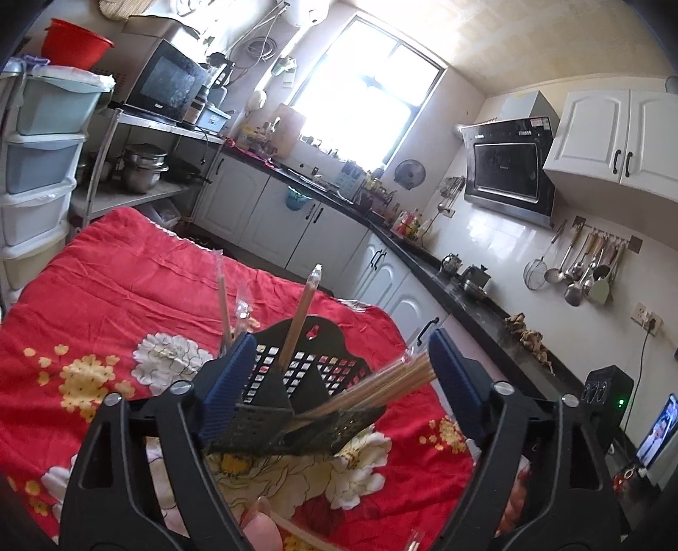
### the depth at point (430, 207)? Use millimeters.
2339 millimeters.

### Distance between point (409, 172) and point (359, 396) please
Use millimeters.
2421 millimeters.

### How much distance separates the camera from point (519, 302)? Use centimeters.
110.5 centimeters.

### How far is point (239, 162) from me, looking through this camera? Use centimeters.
164.5 centimeters.

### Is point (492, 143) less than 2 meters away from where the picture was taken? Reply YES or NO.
YES.

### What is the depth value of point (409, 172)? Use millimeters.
2305 millimeters.

